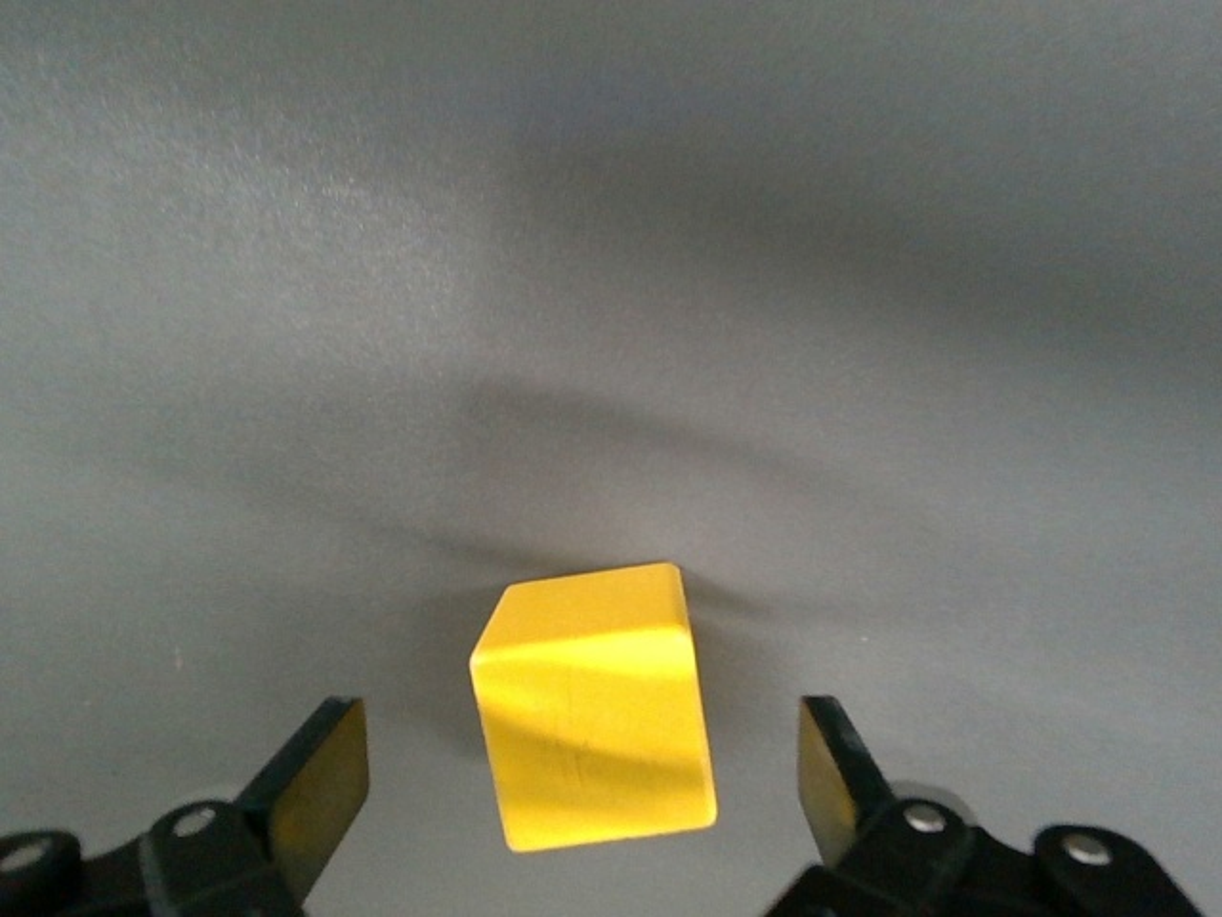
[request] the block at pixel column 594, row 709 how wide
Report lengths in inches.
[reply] ~1.9 in.
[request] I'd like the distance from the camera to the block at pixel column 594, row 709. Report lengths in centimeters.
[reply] ~15.8 cm.
